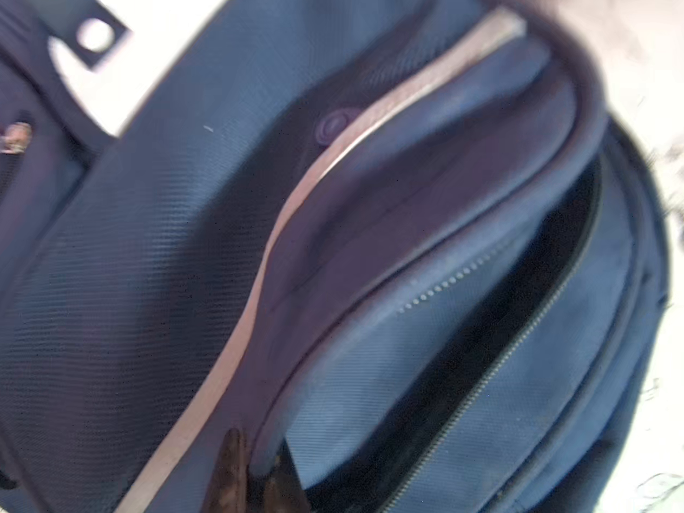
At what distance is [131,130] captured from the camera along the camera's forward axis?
12.8 centimetres

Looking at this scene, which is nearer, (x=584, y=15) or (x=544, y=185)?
(x=544, y=185)

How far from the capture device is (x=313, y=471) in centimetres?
12.7

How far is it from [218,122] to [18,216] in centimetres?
10.1

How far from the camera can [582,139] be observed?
0.283ft

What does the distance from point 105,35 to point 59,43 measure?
0.075 ft

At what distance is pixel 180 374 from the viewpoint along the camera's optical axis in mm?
129

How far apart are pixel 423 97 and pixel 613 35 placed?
257 millimetres

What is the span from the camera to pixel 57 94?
0.441ft

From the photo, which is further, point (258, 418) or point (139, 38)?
point (139, 38)

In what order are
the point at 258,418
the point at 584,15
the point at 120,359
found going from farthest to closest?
the point at 584,15 > the point at 120,359 > the point at 258,418

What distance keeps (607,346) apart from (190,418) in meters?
0.135

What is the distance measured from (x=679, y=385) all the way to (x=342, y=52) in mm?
271

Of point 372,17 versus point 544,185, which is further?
point 372,17

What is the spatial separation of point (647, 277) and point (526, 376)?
0.167ft

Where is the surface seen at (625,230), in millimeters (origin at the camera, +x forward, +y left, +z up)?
(131, -80, 8)

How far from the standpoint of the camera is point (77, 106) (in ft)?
0.437

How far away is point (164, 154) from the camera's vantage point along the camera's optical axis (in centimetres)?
12.8

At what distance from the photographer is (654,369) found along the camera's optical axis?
10.55 inches

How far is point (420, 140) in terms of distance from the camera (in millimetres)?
96

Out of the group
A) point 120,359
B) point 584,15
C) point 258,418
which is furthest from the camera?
point 584,15

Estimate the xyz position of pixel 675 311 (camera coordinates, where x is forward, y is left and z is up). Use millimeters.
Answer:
(273, -190, -30)

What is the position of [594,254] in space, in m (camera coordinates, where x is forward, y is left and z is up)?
(0.124, -0.069, 0.001)
